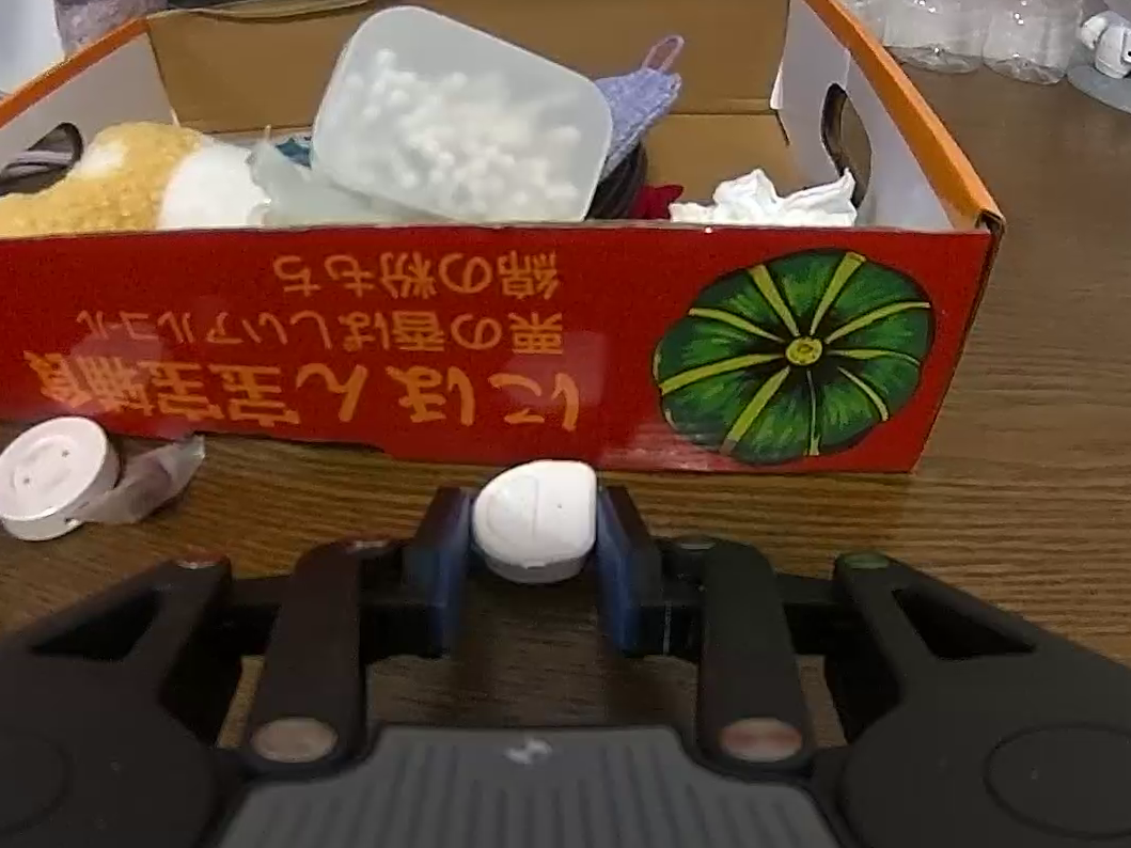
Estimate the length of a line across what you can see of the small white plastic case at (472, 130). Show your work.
Physical span: about 6.9 cm
Opposite edges: (331, 78), (598, 178)
Span in pixels = sqrt((598 - 331)^2 + (178 - 78)^2) = 285 px
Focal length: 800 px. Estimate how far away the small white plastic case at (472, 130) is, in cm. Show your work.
Distance from the camera = focal length * physical span / span in pixels = 800 * 6.9 / 285 = 19.4 cm
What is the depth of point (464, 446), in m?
0.191
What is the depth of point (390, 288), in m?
0.161
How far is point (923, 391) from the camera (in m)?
0.162
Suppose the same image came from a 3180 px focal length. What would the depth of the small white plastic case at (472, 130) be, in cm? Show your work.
Distance from the camera = focal length * physical span / span in pixels = 3180 * 6.9 / 285 = 77.0 cm
